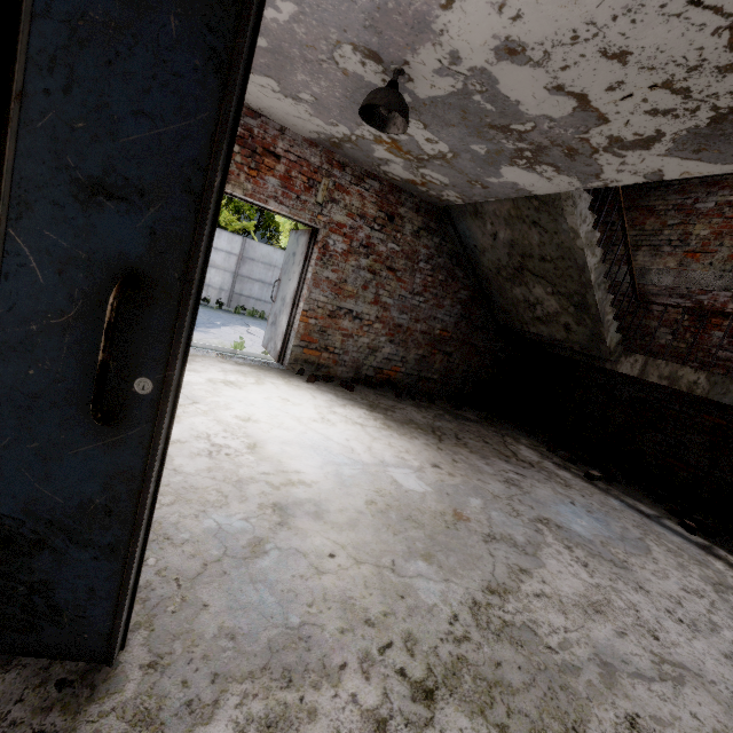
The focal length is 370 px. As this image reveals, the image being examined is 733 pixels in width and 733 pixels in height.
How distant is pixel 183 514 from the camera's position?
6.61 ft

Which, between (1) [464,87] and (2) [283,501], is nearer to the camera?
(2) [283,501]

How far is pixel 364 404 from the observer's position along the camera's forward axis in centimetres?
515

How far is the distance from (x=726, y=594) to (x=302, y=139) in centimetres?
646

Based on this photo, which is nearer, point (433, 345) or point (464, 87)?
point (464, 87)

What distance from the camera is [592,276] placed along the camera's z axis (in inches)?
186

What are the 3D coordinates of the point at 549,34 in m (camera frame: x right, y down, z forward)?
(1.09, -1.97, 2.18)

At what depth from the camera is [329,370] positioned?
6.11 meters

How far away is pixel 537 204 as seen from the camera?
15.3ft

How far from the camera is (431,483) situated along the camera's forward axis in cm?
332

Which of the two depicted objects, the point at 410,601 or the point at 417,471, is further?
the point at 417,471

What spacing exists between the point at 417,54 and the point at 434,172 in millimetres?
2128

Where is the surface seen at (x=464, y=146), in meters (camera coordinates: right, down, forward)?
(1.02, -2.30, 3.82)

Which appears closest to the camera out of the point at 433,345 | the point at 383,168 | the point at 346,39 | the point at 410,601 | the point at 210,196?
the point at 210,196

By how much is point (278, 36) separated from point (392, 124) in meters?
1.12

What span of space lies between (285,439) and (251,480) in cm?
80

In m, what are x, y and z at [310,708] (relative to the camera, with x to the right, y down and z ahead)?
(-0.19, 1.20, 1.29)

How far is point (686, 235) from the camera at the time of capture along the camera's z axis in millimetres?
6473

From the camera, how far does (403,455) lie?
12.4 feet

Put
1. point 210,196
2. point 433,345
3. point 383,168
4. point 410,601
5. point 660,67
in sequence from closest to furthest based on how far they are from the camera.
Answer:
1. point 210,196
2. point 410,601
3. point 660,67
4. point 383,168
5. point 433,345

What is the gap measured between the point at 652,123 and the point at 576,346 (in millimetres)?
3871

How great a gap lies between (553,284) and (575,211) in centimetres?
138

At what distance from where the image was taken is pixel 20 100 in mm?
866
